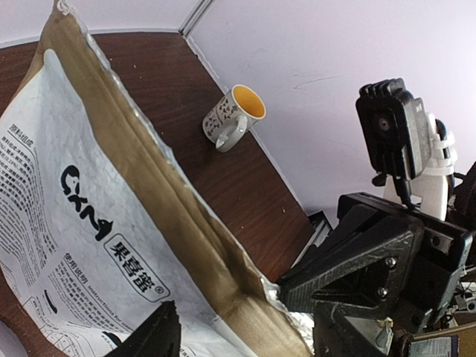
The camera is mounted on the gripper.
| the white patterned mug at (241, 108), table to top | 4.9in |
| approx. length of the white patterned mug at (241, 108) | 5.4in |
